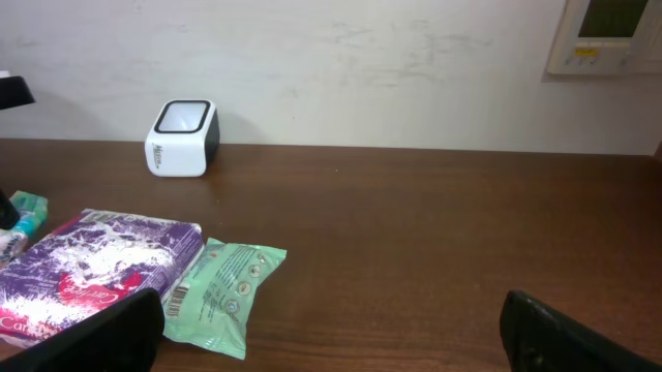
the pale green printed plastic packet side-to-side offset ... left 9 centimeters
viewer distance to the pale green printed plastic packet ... 26 centimeters
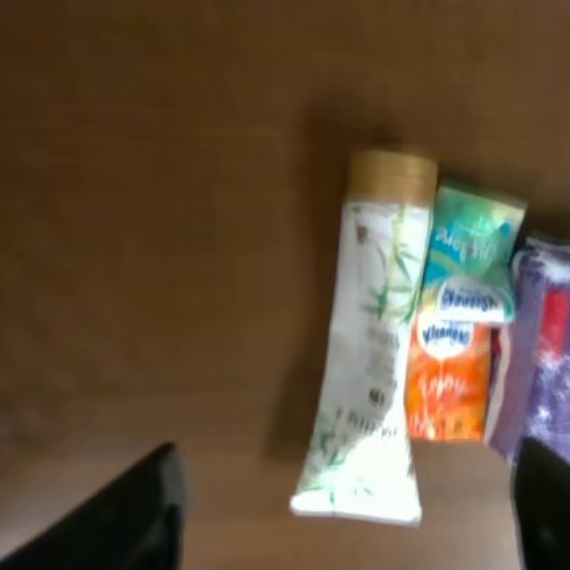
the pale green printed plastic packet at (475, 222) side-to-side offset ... right 7 centimeters
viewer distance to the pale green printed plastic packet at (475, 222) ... 28 centimeters
